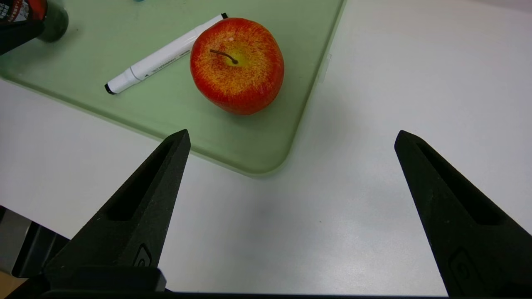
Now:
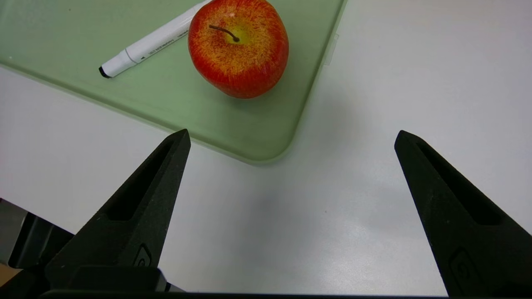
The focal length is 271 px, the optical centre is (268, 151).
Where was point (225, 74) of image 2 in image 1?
[225, 94]
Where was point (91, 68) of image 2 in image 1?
[97, 85]
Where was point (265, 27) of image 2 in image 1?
[262, 51]
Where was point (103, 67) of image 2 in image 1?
[108, 84]
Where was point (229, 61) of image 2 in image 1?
[228, 82]
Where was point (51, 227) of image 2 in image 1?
[54, 236]
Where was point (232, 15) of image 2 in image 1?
[231, 39]
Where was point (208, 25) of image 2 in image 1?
[209, 50]
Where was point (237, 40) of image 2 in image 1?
[236, 62]
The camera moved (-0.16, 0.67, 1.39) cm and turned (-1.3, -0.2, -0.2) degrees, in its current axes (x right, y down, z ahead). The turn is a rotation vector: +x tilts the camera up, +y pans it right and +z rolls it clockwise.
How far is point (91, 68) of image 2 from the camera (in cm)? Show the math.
In image 1: (97, 85)
Lens distortion: small
Without the rotation = (97, 85) rotated by (1.3, 0.2, 0.2) degrees = (98, 78)
Disparity in y = 78 - 68 = 10 px
Pixels from centre = 78 - 151 = -73 px
Depth = (focal length * move down - pixels from centre * move ahead) / disparity = (271 * 0.67 - (-73) * 1.39) / 10 = (181.57 - (-101.47)) / 10 = 283.04 / 10 = 28.3 cm
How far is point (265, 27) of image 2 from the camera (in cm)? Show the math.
In image 1: (262, 51)
Lens distortion: small
Without the rotation = (262, 51) rotated by (1.3, 0.2, 0.2) degrees = (263, 44)
Disparity in y = 44 - 27 = 17 px
Pixels from centre = 44 - 151 = -107 px
Depth = (focal length * move down - pixels from centre * move ahead) / disparity = (271 * 0.67 - (-107) * 1.39) / 17 = (181.57 - (-148.73)) / 17 = 330.3 / 17 = 19.4 cm
